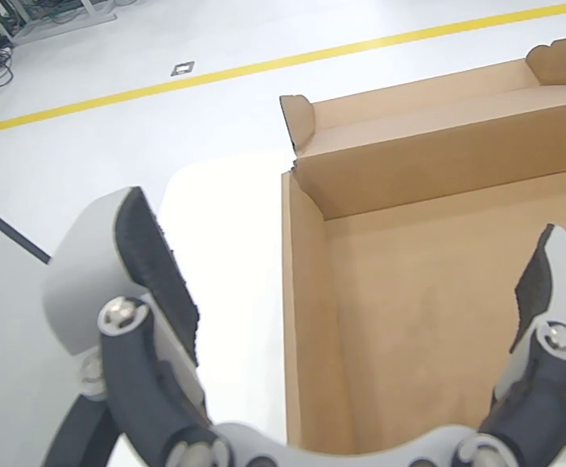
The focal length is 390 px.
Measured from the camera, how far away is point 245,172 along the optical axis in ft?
1.442

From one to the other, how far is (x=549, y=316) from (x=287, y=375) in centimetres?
15.6

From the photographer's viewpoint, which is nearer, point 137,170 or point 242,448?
point 242,448

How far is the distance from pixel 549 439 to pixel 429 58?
197.0cm

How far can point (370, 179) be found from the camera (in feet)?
1.074

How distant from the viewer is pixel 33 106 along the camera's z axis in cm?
256.2

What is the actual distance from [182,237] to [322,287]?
0.177 meters

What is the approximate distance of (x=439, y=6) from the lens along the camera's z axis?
78.34 inches

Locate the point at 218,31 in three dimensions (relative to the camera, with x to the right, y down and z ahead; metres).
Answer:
(-0.427, -1.319, 2.507)

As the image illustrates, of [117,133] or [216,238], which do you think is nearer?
[216,238]

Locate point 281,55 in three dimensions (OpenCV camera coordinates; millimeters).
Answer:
(-14, -989, 2096)

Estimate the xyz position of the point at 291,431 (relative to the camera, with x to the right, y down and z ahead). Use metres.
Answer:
(0.004, 0.098, 0.196)

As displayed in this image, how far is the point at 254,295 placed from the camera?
1.113ft

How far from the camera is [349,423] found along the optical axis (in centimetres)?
24.1

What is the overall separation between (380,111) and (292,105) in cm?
18.0

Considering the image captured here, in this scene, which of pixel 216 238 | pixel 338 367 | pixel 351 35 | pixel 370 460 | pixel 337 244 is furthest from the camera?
pixel 351 35

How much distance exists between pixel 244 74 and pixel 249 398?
2043mm

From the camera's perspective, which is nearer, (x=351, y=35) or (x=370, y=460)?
(x=370, y=460)

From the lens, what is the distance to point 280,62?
6.742 ft

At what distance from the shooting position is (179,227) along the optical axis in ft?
1.358

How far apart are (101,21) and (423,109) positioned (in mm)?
3579

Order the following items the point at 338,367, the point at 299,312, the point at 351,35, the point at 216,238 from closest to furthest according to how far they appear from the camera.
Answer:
the point at 299,312, the point at 338,367, the point at 216,238, the point at 351,35

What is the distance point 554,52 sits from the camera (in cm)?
40.3
